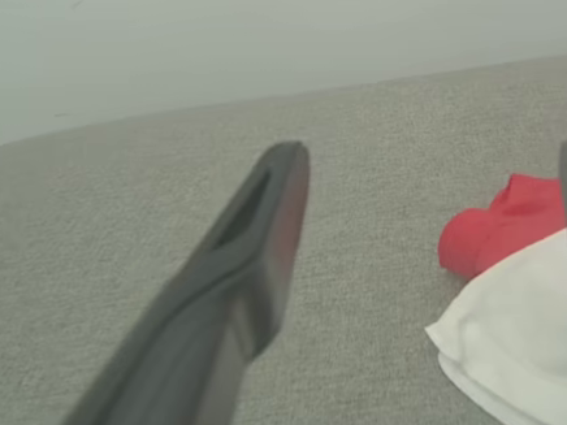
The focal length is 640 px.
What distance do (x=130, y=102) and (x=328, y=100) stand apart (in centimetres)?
29.4

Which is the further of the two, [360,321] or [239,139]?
[239,139]

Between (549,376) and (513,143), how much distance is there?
0.16 metres

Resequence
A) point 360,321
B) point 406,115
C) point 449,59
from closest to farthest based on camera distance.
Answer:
point 360,321 < point 406,115 < point 449,59

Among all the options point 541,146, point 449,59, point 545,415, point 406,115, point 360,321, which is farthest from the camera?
point 449,59

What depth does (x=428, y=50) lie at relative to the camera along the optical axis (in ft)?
1.92

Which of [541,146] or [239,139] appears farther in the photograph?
[239,139]

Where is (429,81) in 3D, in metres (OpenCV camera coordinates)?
(0.098, -0.090, 0.428)

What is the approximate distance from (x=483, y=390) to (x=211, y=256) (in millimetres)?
164

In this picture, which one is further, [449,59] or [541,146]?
[449,59]

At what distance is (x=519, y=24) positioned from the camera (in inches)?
21.72

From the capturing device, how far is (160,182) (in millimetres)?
396

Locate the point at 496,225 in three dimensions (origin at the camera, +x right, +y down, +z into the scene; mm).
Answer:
(81, 6, 239)

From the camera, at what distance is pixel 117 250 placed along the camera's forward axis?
35.0 centimetres

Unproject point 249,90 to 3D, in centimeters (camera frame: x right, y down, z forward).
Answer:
(-3.4, -12.0, 64.3)

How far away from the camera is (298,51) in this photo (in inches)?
23.95

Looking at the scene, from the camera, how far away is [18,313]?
1.090 feet

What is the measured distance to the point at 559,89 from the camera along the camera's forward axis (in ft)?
1.21

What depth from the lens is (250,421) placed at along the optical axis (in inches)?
9.53

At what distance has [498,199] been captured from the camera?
26.5 centimetres

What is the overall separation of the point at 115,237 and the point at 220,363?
292 millimetres

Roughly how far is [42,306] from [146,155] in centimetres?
13.0

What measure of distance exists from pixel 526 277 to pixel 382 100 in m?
0.23
